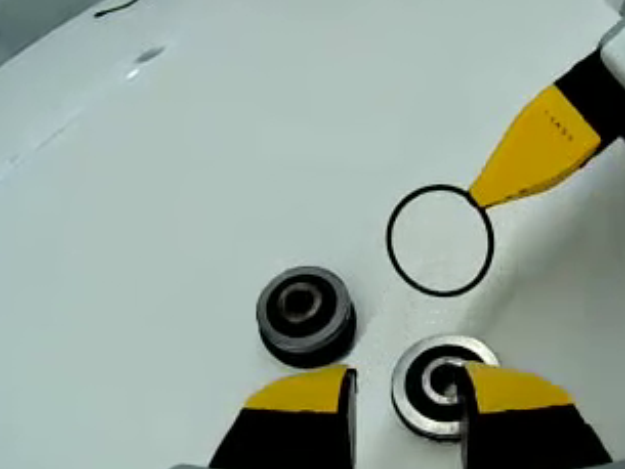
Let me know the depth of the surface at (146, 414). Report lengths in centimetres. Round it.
Roughly 19 centimetres.
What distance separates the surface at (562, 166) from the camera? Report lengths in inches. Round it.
Somewhere near 5 inches.
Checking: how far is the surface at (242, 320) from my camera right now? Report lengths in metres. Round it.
Roughly 0.21 metres.
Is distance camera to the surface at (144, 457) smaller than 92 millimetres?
No
